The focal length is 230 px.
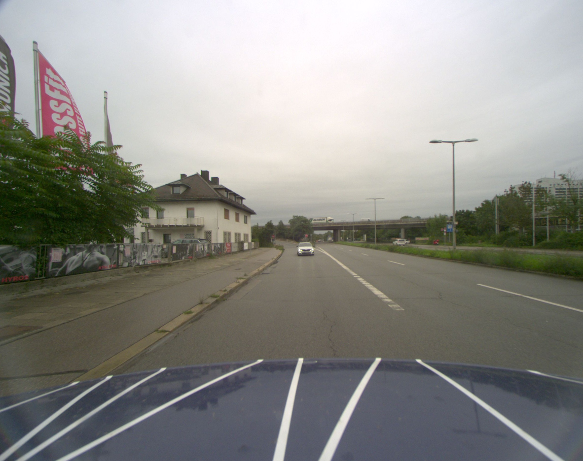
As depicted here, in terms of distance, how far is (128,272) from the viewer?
378 inches

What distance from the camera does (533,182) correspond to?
1070 inches

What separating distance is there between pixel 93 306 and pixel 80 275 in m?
2.90

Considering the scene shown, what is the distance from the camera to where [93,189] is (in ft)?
27.1

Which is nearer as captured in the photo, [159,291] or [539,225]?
[159,291]

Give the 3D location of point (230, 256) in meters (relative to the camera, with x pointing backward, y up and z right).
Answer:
(-22.17, -2.51, -5.81)

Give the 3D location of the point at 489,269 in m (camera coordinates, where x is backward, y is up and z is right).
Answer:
(-9.51, -1.72, 8.62)

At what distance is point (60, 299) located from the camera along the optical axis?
6298 mm

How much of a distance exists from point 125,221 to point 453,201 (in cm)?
1929

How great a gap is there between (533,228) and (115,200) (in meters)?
40.4

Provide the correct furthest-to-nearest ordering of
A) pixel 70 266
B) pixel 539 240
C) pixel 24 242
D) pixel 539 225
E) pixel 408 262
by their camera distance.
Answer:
1. pixel 539 225
2. pixel 539 240
3. pixel 408 262
4. pixel 70 266
5. pixel 24 242

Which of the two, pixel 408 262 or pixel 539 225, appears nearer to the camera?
pixel 408 262

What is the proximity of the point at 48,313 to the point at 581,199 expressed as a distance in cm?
3829

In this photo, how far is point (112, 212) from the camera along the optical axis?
346 inches

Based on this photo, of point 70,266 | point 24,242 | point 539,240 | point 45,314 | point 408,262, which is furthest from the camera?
point 539,240

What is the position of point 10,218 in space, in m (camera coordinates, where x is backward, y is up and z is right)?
(-6.24, 0.29, -7.20)

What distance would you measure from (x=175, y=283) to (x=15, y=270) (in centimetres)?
387

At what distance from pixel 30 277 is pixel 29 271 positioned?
0.51ft

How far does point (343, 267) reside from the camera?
12.5 meters

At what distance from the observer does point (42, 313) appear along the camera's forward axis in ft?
16.9

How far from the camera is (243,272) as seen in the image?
38.4 ft

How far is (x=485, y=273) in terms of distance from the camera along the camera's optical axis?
867 centimetres

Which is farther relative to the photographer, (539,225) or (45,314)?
(539,225)
